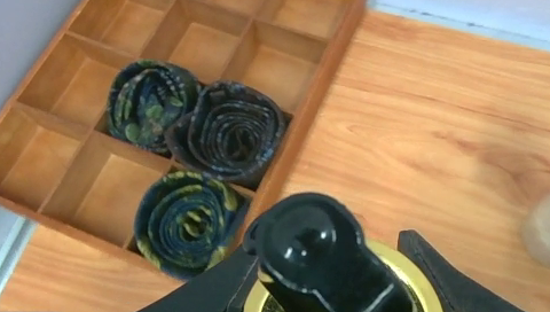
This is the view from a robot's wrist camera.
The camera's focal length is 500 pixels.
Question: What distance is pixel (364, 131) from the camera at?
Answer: 19.2 inches

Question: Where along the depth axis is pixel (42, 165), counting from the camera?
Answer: 20.2 inches

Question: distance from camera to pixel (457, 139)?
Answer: 18.6 inches

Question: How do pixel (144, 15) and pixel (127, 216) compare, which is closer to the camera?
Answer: pixel (127, 216)

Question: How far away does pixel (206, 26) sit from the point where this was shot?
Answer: 21.9 inches

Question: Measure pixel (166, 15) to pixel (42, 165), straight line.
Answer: 7.5 inches

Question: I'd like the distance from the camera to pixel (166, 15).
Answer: 20.3 inches

